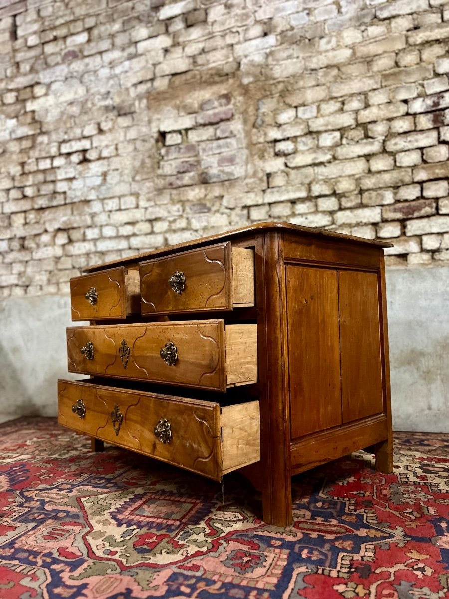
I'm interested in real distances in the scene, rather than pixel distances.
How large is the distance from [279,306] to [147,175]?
2367 mm

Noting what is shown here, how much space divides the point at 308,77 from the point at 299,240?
1917 mm

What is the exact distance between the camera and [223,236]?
1.51 m

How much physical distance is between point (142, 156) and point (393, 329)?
7.40ft

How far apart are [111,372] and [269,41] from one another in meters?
2.51

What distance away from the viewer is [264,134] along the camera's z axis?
10.0ft

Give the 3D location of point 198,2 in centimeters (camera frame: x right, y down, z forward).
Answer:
(-19, -220, 327)

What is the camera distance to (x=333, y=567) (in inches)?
46.8

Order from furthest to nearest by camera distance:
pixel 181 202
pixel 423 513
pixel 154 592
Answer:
pixel 181 202, pixel 423 513, pixel 154 592

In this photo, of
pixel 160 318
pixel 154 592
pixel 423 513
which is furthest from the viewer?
pixel 160 318

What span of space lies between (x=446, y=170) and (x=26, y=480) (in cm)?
279

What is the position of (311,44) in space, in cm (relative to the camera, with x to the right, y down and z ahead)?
(58, -170, 294)

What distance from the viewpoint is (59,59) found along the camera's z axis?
379 centimetres

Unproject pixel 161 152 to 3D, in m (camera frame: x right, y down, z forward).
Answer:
(-0.49, -1.13, 3.40)

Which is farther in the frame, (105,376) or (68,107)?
(68,107)

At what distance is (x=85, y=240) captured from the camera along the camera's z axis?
3.68m

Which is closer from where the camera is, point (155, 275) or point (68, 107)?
point (155, 275)

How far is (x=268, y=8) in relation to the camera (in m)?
3.05

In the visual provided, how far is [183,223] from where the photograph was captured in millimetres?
3301

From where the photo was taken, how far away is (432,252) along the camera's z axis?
2.66 m

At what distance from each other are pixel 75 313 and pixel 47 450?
88 centimetres

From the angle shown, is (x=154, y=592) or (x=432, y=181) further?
(x=432, y=181)

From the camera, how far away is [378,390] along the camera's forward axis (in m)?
1.91
